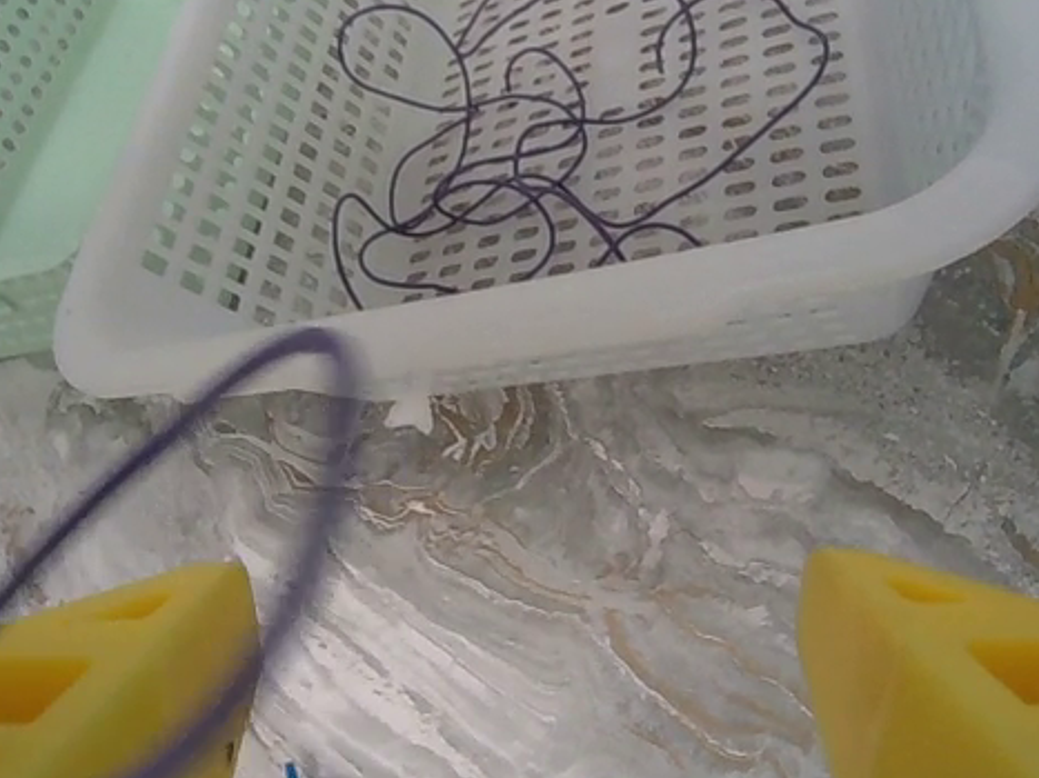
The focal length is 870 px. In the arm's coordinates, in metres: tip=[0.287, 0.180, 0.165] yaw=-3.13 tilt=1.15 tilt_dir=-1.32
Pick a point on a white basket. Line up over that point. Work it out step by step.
White basket: pixel (960, 181)
Spot straight below the gripper: (840, 763)
Gap right in the image ≈ 0.060 m
Gap up in the image ≈ 0.067 m
Image right, in the arm's axes = (cos(yaw), sin(yaw)) = (cos(-3.13), sin(-3.13)) = (-1.000, -0.012)
Image up, in the arm's axes = (-sin(yaw), cos(yaw)) = (0.012, -1.000)
Move = gap right × image right + gap up × image up = 0.060 × (-1.000, -0.012) + 0.067 × (0.012, -1.000) = (-0.059, -0.068) m
Goal = tip + move = (0.287, 0.180) + (-0.059, -0.068) = (0.228, 0.112) m
Length of the move = √((-0.059)² + (-0.068)²) = 0.090 m
Lined up before moving (within 0.02 m)? 0.090 ≥ 0.02, so no
